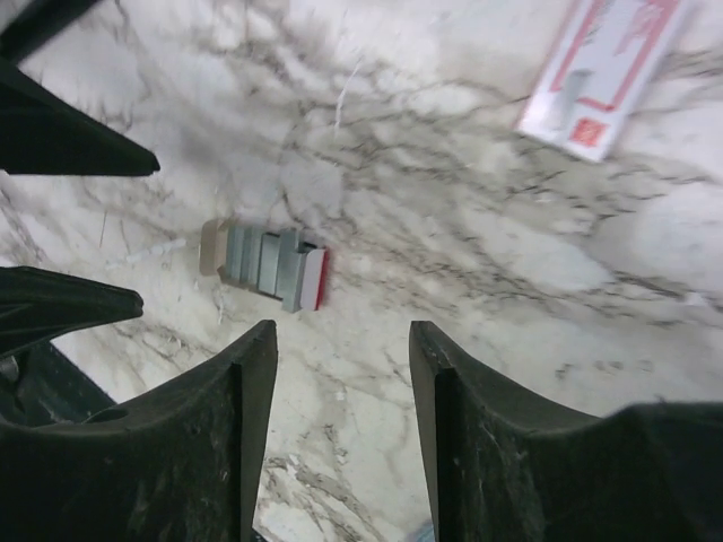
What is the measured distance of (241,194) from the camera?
10.91 inches

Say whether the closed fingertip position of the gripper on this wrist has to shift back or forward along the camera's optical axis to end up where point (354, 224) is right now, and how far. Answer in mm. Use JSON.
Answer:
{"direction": "forward", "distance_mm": 102}

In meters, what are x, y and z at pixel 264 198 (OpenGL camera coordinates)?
(-0.060, 0.046, -0.271)

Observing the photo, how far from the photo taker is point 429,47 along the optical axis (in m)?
0.21

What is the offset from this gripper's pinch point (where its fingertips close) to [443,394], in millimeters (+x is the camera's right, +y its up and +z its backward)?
(24, -8, 55)

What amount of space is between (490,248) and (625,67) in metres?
0.09

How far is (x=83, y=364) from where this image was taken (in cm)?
38.2

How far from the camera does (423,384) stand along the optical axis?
121mm

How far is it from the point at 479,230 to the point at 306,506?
0.749ft

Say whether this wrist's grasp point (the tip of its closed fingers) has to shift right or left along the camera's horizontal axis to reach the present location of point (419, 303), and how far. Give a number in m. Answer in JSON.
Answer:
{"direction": "right", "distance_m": 0.038}

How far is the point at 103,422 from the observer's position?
68mm

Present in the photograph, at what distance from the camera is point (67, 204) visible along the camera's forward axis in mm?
346

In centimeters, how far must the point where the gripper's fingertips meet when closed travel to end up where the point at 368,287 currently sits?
10.7

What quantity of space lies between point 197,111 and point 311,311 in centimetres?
14.4

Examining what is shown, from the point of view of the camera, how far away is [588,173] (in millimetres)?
199

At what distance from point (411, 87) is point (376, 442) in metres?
0.21

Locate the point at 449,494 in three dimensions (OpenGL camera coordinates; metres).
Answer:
(0.017, -0.045, -0.090)

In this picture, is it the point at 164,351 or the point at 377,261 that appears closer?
the point at 377,261

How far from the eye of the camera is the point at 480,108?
8.32 inches

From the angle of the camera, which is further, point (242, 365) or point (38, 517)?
point (242, 365)

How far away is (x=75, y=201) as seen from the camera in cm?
34.1

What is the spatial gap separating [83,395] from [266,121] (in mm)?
308

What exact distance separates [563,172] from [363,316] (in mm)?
130

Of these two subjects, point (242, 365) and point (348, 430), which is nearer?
point (242, 365)

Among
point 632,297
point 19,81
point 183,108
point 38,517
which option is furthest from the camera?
point 183,108

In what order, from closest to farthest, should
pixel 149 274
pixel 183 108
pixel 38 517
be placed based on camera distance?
pixel 38 517
pixel 183 108
pixel 149 274

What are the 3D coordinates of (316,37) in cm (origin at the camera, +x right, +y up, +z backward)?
(-2.5, 12.6, -23.6)
